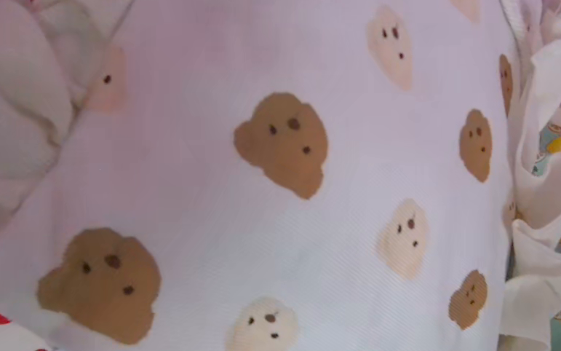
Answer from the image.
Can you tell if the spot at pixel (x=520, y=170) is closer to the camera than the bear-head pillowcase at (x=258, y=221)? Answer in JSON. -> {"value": false}
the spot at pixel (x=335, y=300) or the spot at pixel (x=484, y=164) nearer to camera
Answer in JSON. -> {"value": "spot at pixel (x=335, y=300)"}
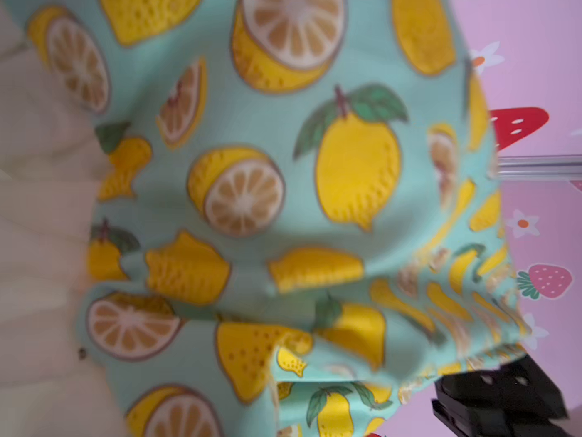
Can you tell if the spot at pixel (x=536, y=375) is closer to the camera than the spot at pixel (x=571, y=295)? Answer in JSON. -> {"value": true}
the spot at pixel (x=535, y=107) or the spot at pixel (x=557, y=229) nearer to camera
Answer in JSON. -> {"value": "spot at pixel (x=535, y=107)"}
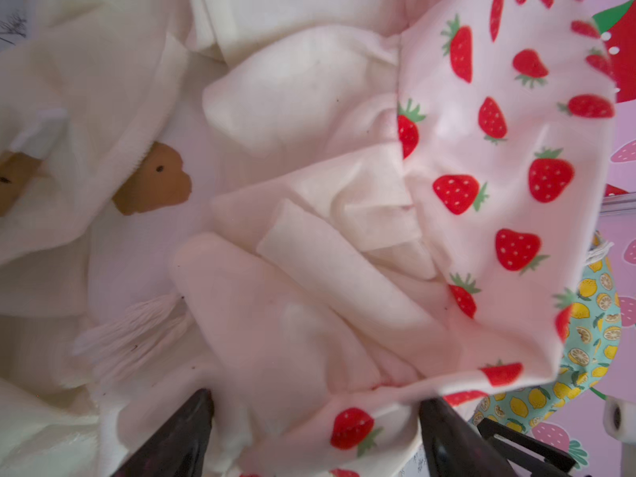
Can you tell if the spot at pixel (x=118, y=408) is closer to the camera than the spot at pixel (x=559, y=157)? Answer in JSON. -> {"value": false}
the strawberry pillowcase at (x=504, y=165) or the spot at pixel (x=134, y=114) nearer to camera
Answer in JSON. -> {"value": "strawberry pillowcase at (x=504, y=165)"}
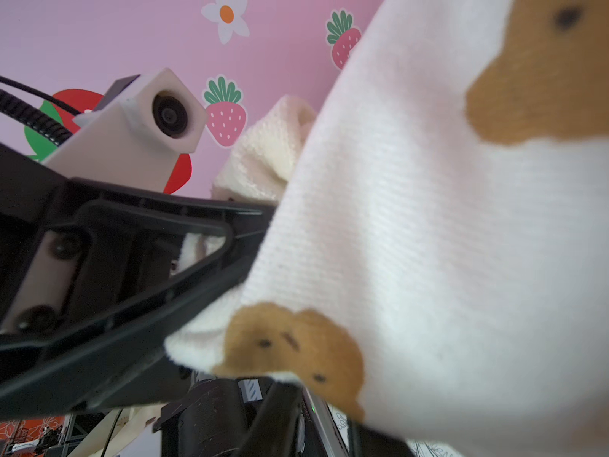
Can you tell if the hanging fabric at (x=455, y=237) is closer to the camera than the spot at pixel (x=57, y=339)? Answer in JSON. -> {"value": true}
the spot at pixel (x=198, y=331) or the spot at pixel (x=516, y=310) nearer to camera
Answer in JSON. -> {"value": "spot at pixel (x=516, y=310)"}
